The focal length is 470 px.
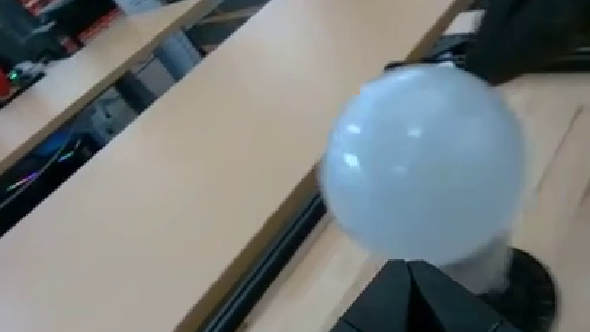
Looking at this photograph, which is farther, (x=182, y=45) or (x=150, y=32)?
(x=182, y=45)

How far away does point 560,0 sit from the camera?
0.451 ft

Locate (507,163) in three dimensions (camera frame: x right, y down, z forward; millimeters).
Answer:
(59, -1, 124)

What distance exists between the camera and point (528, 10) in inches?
5.60

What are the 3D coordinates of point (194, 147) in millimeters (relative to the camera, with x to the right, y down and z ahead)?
(-196, -34, 978)

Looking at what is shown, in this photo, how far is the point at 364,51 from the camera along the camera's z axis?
91.4cm

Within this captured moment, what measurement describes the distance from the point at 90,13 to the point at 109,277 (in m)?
2.555

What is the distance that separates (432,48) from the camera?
2.463ft

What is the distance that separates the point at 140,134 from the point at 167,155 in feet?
0.734

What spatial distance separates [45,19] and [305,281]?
2954mm

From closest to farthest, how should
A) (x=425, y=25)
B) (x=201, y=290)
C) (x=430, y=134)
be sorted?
(x=430, y=134) → (x=201, y=290) → (x=425, y=25)

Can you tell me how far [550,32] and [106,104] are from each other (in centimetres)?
275.7

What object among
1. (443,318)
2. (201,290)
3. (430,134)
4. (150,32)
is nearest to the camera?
(443,318)

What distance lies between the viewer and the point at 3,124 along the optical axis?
6.345 ft

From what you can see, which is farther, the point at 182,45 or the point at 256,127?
the point at 182,45

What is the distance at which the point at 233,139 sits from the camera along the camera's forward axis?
2.992 ft

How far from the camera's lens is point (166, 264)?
2.311 feet

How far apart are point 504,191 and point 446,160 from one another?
20 millimetres

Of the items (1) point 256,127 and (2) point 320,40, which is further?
(2) point 320,40

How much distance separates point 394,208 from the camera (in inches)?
4.95

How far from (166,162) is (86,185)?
248mm

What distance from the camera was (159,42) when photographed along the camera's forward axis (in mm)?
1755

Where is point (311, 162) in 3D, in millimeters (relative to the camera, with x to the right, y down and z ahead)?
(27, -5, 708)
